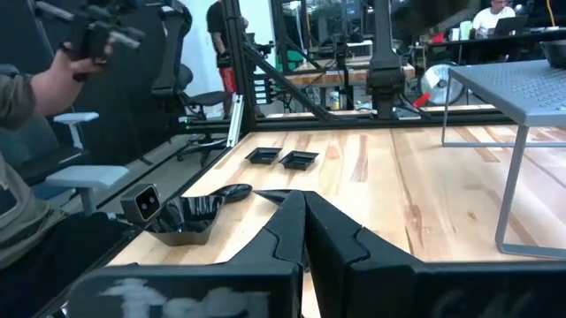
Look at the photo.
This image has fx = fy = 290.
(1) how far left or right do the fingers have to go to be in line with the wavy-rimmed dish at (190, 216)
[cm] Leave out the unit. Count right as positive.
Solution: -14.9
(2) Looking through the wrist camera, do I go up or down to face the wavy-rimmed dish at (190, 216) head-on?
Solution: down
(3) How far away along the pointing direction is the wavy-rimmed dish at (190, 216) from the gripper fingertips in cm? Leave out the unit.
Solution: 27.9
